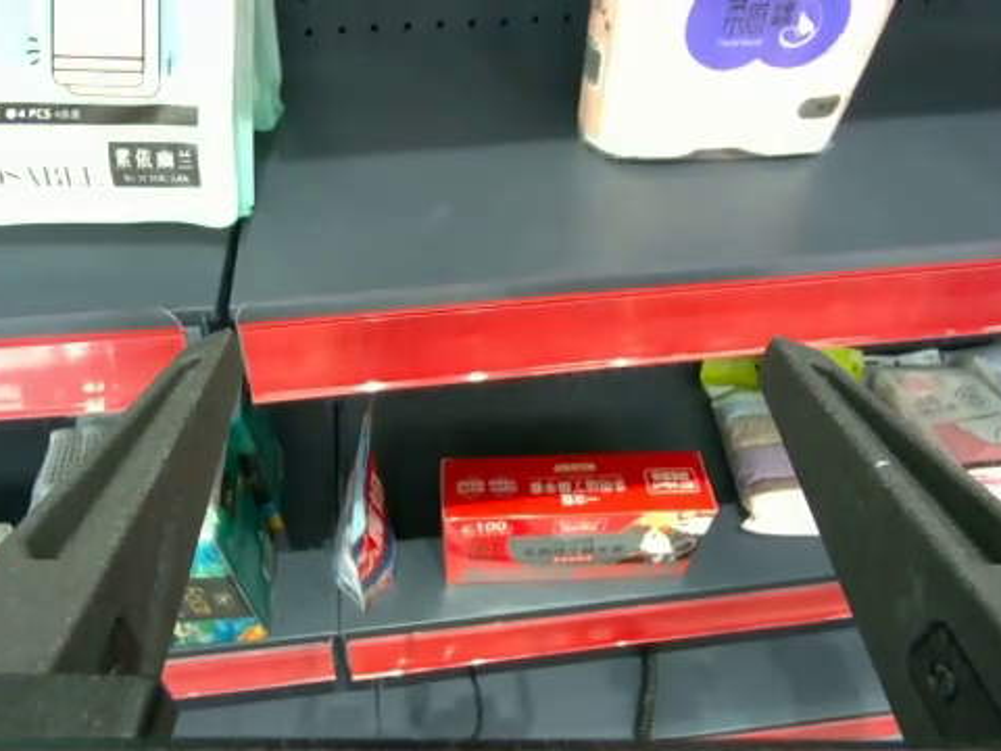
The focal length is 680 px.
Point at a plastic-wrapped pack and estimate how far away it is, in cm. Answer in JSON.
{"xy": [363, 539], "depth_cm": 56.7}
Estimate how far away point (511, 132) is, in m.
0.438
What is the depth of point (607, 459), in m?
0.624
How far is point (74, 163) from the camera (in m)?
0.345
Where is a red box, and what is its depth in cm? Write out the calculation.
Pixel: (576, 514)
Opposite edges: (444, 521), (715, 511)
Apparent size = sqrt((715 - 444)^2 + (521 - 511)^2) = 271 px
Real size ≈ 23.6 cm
Distance from the camera = focal length * real size / apparent size = 680 * 23.6 / 271 = 59.2 cm
